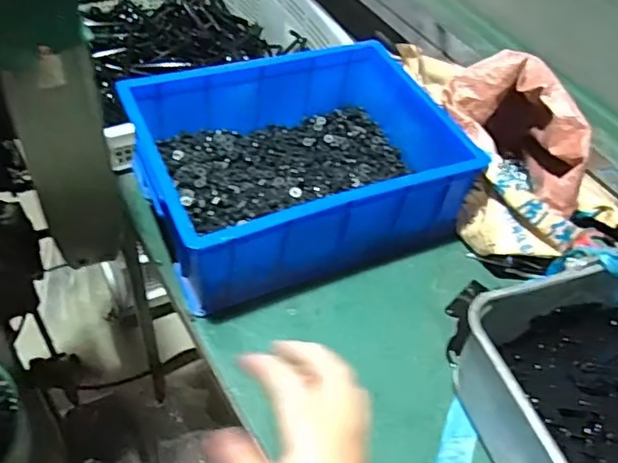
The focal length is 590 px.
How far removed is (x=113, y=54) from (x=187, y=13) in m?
0.281

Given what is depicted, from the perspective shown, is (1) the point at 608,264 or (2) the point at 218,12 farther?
(2) the point at 218,12

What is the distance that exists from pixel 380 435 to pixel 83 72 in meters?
0.476

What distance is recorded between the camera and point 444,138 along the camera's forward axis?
79.5 centimetres

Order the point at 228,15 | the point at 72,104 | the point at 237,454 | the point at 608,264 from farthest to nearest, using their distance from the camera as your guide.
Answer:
the point at 228,15
the point at 608,264
the point at 72,104
the point at 237,454

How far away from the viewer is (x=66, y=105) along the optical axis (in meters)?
0.527

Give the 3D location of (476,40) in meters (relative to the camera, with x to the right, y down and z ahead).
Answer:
(0.274, -0.312, 0.964)

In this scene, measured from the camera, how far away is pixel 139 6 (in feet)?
5.583

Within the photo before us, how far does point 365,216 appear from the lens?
72.5 cm

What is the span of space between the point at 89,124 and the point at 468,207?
50.2cm

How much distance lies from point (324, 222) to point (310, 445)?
0.381 metres

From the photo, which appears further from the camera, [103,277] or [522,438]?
[103,277]

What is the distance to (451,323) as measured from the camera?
29.02 inches

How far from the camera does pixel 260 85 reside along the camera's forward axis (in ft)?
2.755

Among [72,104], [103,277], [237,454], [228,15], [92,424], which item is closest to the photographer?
[237,454]

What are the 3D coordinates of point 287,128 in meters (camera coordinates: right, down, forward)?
(-0.033, -0.161, 0.923)

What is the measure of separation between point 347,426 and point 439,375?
360 millimetres

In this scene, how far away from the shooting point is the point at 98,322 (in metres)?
1.453

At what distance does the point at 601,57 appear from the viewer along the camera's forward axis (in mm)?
1326

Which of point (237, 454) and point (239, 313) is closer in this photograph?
point (237, 454)

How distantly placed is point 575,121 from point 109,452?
3.454ft

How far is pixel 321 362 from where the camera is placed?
1.238 ft

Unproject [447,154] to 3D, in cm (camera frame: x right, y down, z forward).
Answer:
(18.8, -10.4, 80.1)
